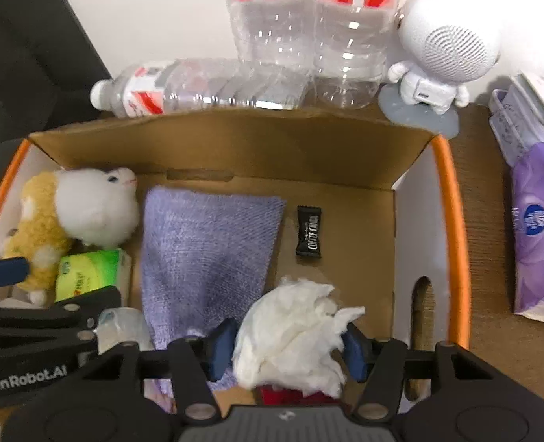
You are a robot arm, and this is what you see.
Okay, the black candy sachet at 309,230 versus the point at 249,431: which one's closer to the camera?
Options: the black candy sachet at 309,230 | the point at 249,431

the point at 249,431

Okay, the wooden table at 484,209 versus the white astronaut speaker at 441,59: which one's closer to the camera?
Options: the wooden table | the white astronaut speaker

the white astronaut speaker

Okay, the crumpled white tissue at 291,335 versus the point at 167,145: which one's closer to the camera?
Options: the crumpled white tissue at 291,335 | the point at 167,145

the crumpled white tissue at 291,335

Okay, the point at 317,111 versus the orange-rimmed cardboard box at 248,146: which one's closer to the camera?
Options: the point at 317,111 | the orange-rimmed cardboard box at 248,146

the point at 317,111

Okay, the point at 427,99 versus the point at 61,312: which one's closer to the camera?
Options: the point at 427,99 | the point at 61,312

the point at 61,312

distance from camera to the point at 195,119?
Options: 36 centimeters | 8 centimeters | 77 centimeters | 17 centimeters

17 centimeters

